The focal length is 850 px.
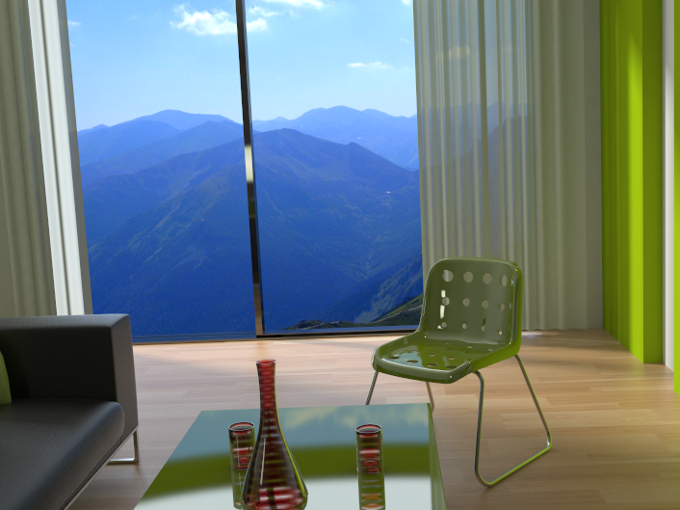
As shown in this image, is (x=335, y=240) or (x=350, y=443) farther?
(x=335, y=240)

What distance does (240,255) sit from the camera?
11733 millimetres

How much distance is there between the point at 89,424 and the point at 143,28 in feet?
29.8

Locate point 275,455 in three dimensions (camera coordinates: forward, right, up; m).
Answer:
(2.07, -0.15, -0.48)

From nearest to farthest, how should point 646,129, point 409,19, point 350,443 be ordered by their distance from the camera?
point 350,443 < point 646,129 < point 409,19

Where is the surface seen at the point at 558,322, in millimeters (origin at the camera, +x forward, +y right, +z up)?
(5365, 1378, -426)

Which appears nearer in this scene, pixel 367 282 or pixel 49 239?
pixel 49 239

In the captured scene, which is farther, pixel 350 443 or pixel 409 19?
pixel 409 19

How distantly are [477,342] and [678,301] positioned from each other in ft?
3.74

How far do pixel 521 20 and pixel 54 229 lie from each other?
3187 mm

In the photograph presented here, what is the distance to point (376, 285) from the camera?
11.8 meters

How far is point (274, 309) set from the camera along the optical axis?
11.9 m

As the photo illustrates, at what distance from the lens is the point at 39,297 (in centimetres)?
550

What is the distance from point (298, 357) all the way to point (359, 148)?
6787 mm

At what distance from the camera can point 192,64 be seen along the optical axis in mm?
11340

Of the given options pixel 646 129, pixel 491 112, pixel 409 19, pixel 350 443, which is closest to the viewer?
pixel 350 443

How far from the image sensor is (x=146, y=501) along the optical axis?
7.46ft

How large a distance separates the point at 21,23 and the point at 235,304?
685 cm

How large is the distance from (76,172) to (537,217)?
9.51 feet

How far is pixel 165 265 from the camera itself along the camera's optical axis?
11.6 meters

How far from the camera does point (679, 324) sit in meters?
3.97

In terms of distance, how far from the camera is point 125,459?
3.54 m

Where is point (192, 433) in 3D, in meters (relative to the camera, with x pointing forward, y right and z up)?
(2.80, -0.48, -0.58)
